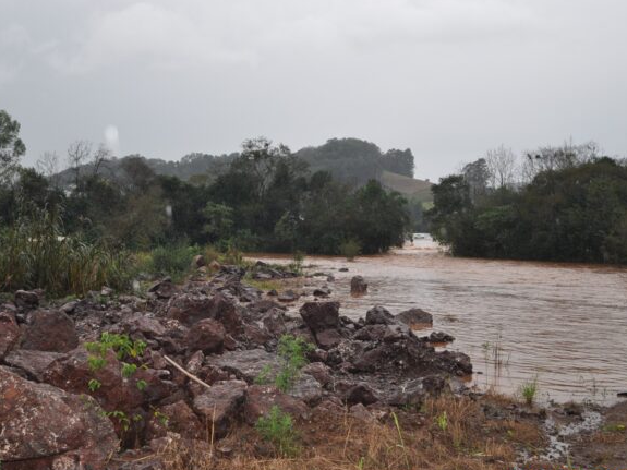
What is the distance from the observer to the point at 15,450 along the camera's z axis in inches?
153

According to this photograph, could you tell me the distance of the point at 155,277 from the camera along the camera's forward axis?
19.6m

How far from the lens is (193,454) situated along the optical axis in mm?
4470

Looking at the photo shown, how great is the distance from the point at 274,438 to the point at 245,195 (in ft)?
152

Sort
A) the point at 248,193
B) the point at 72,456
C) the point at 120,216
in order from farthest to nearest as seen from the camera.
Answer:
the point at 248,193, the point at 120,216, the point at 72,456

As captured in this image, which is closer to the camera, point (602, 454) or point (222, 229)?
point (602, 454)

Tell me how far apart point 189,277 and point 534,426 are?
1609cm

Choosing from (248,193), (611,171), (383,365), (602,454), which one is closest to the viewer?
(602,454)

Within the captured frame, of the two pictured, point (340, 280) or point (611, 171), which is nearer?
point (340, 280)

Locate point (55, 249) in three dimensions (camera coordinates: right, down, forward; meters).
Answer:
(-5.10, 0.28, 12.73)

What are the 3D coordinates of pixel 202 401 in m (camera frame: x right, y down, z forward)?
(-0.88, 1.32, 5.13)

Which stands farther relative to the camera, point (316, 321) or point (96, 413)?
point (316, 321)

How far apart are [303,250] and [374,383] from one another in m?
39.1

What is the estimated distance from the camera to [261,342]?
324 inches

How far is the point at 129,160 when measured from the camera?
158 feet

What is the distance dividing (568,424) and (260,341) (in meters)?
3.72

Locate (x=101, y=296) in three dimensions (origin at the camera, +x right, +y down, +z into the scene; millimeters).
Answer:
(-3972, 1147, 12146)

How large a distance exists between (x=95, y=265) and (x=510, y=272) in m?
21.3

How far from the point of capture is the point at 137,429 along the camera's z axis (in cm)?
477

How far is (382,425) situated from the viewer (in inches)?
210

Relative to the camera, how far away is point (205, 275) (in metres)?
22.9

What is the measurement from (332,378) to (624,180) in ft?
130

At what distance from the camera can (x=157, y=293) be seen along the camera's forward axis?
13.7m
